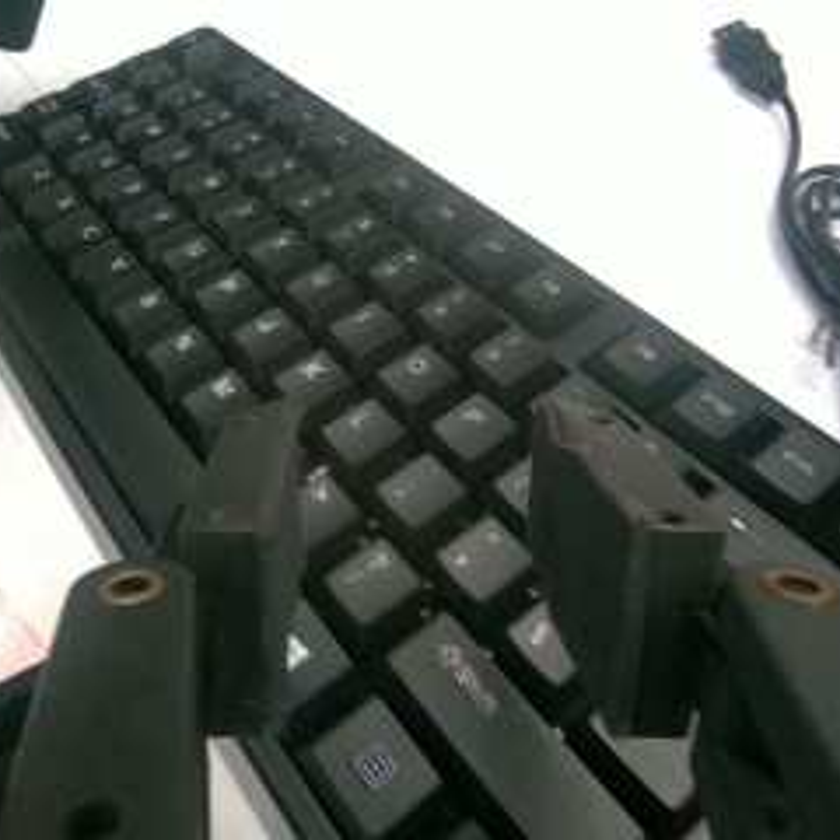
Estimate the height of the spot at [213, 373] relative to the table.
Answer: 1.8 centimeters
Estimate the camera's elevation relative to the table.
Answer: 15.0 centimeters
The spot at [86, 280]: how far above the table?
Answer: 1.8 centimeters
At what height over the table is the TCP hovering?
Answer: 5.7 centimeters
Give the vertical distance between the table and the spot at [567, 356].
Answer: 1.9 centimeters
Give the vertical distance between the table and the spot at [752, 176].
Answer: 0.0 centimeters
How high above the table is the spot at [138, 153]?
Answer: 1.9 centimeters
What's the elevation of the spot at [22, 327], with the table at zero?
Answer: 1.6 centimeters
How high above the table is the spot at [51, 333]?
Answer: 1.7 centimeters
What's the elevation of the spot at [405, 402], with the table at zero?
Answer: 2.2 centimeters
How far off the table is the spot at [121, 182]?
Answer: 2.0 centimeters
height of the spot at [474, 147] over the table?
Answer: 0.0 centimeters
